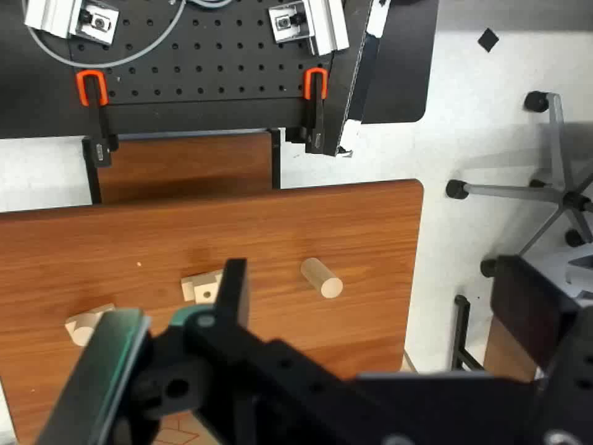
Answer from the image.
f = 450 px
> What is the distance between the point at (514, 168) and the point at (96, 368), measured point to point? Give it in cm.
176.3 cm.
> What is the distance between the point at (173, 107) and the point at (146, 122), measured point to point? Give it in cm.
3.5 cm.
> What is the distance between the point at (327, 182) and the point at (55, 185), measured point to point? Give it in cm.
78.9 cm.
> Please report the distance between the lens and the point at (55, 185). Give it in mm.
1229 mm.
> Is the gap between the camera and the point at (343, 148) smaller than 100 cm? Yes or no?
Yes.
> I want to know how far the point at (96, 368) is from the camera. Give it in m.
0.095 m.
